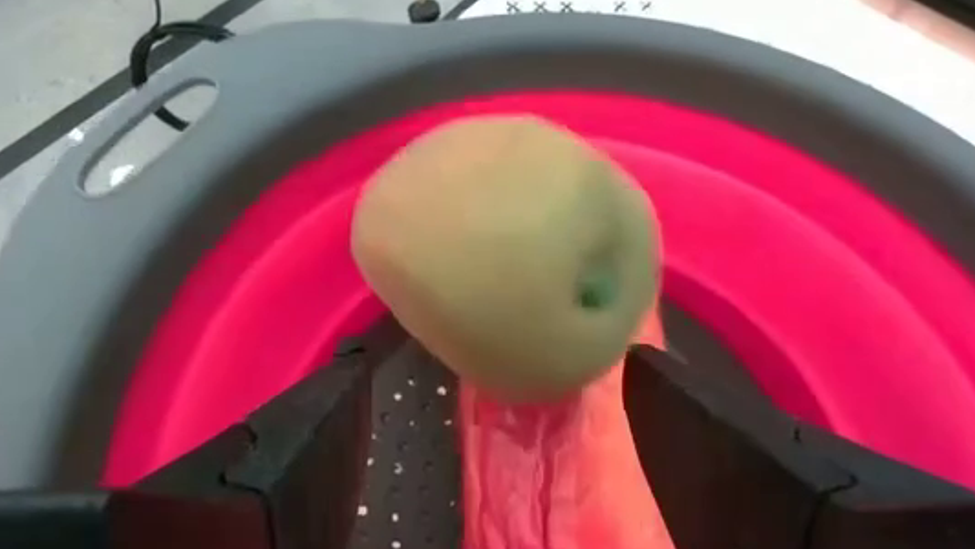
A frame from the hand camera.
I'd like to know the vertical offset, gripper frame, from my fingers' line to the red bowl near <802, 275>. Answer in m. 0.004 meters up.
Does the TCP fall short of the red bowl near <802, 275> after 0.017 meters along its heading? Yes.
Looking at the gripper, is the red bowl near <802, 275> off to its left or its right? Right.
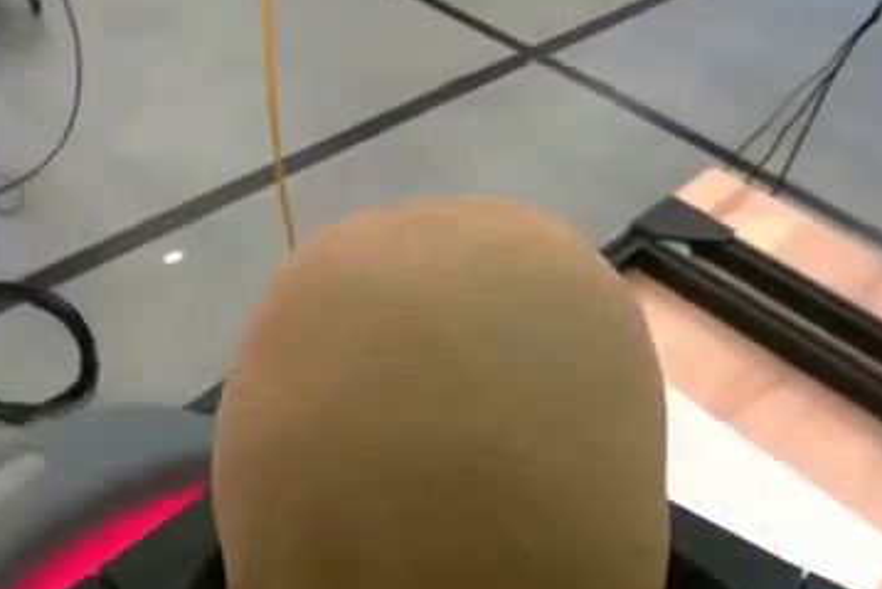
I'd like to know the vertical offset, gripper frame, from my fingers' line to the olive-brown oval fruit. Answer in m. 0.020 meters up.
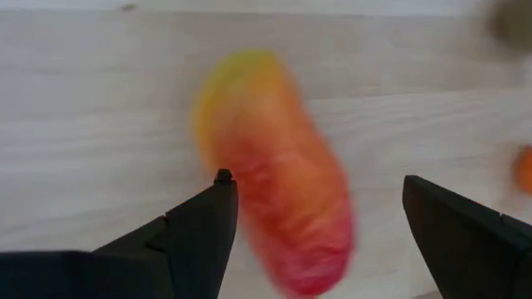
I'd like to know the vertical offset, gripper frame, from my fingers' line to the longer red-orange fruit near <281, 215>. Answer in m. 0.016 meters down.
